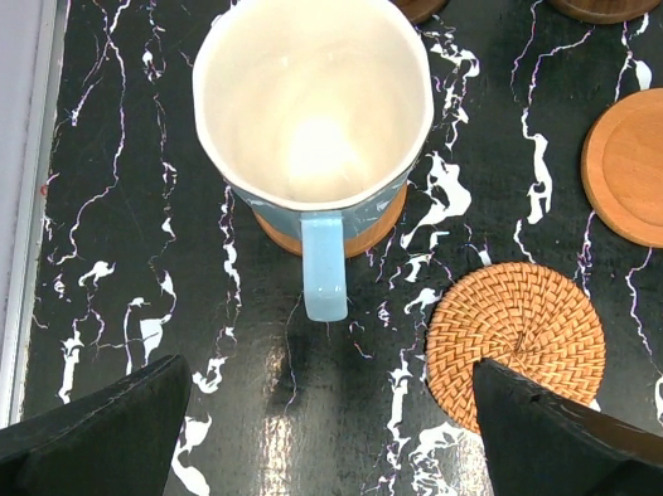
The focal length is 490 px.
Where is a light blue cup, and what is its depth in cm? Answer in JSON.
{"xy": [313, 91], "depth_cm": 23.2}
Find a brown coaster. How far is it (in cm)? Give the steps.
Pixel: (521, 315)
Edge pixels: (427, 363), (599, 320)
Size in the image = √((599 - 427)² + (363 - 320)²) = 177 px
Real size ≈ 9.7 cm
Distance from the camera = focal length · real size / size in the image = 490 · 9.7 / 177 = 26.9 cm
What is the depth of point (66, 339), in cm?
28.4
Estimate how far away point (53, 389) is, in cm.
28.2
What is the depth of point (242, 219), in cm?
28.5
